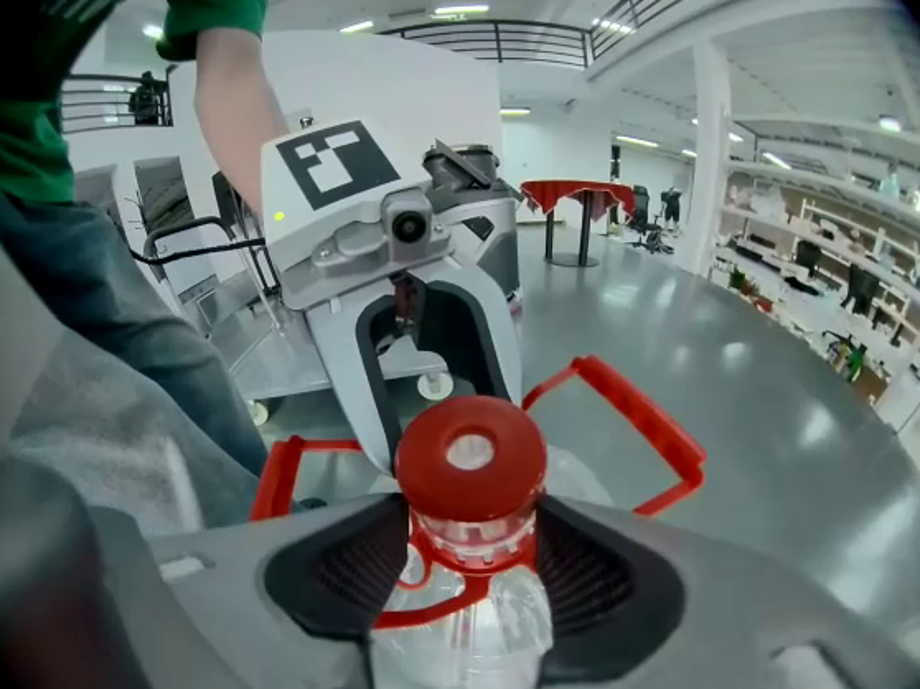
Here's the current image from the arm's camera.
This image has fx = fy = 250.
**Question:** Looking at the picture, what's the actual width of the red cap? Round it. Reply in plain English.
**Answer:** It measures about 6 centimetres.

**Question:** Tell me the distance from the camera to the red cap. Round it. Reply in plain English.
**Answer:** Roughly 9 centimetres.

